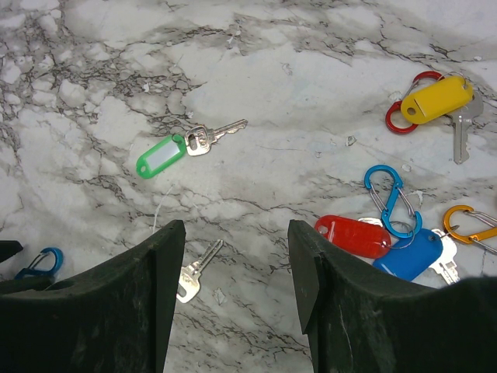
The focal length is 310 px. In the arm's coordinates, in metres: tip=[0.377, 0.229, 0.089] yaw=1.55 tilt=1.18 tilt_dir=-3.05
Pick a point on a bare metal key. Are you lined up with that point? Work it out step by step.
Bare metal key: pixel (194, 272)
Where the gripper would land if lowered vertically: (265, 242)
Offset right in the image ≈ -0.053 m
Offset up in the image ≈ -0.020 m
Image right, in the arm's axes = (cos(yaw), sin(yaw)) = (cos(1.55), sin(1.55)) = (0.021, 1.000)
Image up, in the arm's axes = (-sin(yaw), cos(yaw)) = (-1.000, 0.021)
Move = offset right × image right + offset up × image up = -0.053 × (0.021, 1.000) + (-0.020) × (-1.000, 0.021) = (0.019, -0.053) m
New position = tip + move = (0.377, 0.229) + (0.019, -0.053) = (0.396, 0.176) m
Distance to move = √(0.019² + (-0.053)²) = 0.056 m
Lined up (within 0.02 m)? 0.056 ≥ 0.02, so no
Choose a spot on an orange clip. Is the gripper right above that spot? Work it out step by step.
Orange clip: pixel (466, 225)
Where the gripper would land if lowered vertically: (265, 242)
Offset right in the image ≈ 0.128 m
Offset up in the image ≈ 0.005 m
Image right, in the arm's axes = (cos(yaw), sin(yaw)) = (cos(1.55), sin(1.55)) = (0.021, 1.000)
Image up, in the arm's axes = (-sin(yaw), cos(yaw)) = (-1.000, 0.021)
Move = offset right × image right + offset up × image up = 0.128 × (0.021, 1.000) + 0.005 × (-1.000, 0.021) = (-0.002, 0.128) m
New position = tip + move = (0.377, 0.229) + (-0.002, 0.128) = (0.375, 0.357) m
Distance to move = √((-0.002)² + 0.128²) = 0.128 m
Lined up (within 0.02 m)? 0.128 ≥ 0.02, so no
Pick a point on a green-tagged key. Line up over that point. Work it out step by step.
Green-tagged key: pixel (163, 155)
Where the gripper would land if lowered vertically: (265, 242)
Offset right in the image ≈ -0.082 m
Offset up in the image ≈ 0.072 m
Image right, in the arm's axes = (cos(yaw), sin(yaw)) = (cos(1.55), sin(1.55)) = (0.021, 1.000)
Image up, in the arm's axes = (-sin(yaw), cos(yaw)) = (-1.000, 0.021)
Move = offset right × image right + offset up × image up = -0.082 × (0.021, 1.000) + 0.072 × (-1.000, 0.021) = (-0.074, -0.080) m
New position = tip + move = (0.377, 0.229) + (-0.074, -0.080) = (0.303, 0.149) m
Distance to move = √((-0.074)² + (-0.080)²) = 0.109 m
Lined up before the move (within 0.02 m)? 0.109 ≥ 0.02, so no
